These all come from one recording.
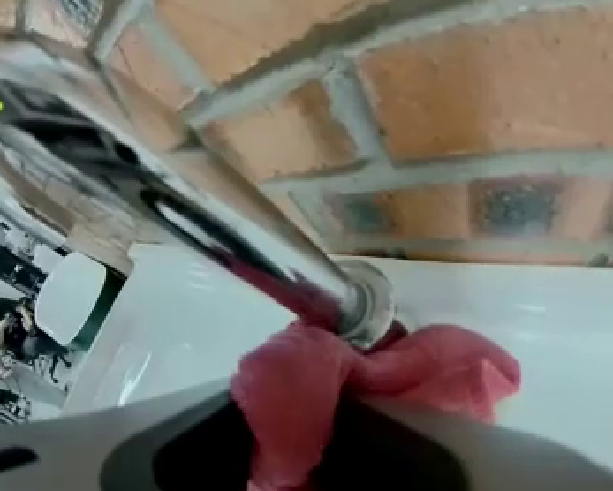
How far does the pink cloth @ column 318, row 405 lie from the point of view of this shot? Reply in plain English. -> The depth is 3.2 inches.
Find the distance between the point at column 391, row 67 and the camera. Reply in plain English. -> Maybe 3.1 inches.
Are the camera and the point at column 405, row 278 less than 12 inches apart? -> Yes.
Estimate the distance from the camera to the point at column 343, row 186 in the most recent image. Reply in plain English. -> I'd estimate 5.6 inches.
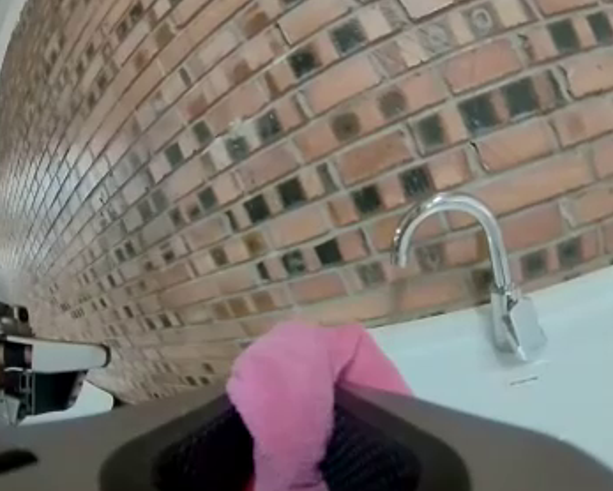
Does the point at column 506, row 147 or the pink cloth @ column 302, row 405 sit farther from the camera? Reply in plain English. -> It's the point at column 506, row 147.
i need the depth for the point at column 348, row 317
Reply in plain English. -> That's 20.0 inches.
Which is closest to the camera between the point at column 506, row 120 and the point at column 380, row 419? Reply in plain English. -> The point at column 380, row 419 is closest.
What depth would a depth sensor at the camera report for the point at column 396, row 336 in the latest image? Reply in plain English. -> About 18.3 inches.
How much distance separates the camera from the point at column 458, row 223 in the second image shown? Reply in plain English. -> The point at column 458, row 223 in the second image shown sits about 15.1 inches away.
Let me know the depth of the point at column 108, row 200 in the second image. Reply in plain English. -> Somewhere near 25.7 inches.
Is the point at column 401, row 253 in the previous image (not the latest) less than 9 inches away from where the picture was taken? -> Yes.
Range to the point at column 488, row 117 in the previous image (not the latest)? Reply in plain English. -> It's 3.1 inches away.
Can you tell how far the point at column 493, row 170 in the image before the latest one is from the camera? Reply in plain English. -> Its depth is about 3.8 inches.
